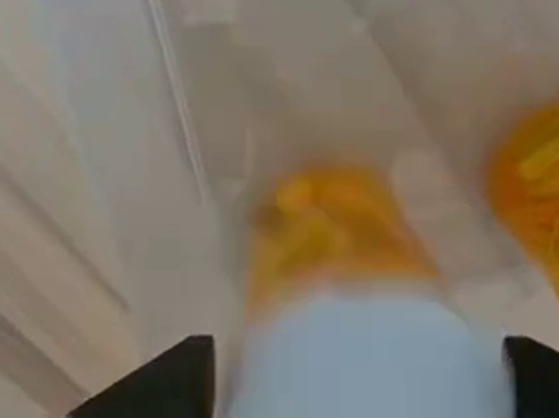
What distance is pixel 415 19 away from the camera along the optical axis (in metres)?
0.146

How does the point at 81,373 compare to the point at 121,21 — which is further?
the point at 81,373

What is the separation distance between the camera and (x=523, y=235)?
13.9cm

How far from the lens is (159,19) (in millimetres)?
145

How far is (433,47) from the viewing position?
0.488 ft

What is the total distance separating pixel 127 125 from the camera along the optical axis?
0.502 ft

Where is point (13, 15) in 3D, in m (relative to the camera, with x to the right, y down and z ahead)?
(-0.057, -0.042, 0.144)

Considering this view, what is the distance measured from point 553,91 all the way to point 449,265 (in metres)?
0.050

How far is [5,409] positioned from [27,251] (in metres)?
0.050

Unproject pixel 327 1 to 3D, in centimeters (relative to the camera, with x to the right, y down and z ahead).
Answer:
(1.1, -4.5, 14.4)

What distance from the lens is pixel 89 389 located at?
180 mm

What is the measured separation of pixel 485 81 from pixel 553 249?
1.92 inches

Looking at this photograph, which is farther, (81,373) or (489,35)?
(81,373)

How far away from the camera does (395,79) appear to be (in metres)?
0.151

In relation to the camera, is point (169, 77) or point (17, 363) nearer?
point (169, 77)

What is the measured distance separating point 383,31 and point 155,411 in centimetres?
10.3

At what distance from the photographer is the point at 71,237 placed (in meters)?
0.163

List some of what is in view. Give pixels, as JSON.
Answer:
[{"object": "blurred medicine bottle", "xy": [353, 389]}]
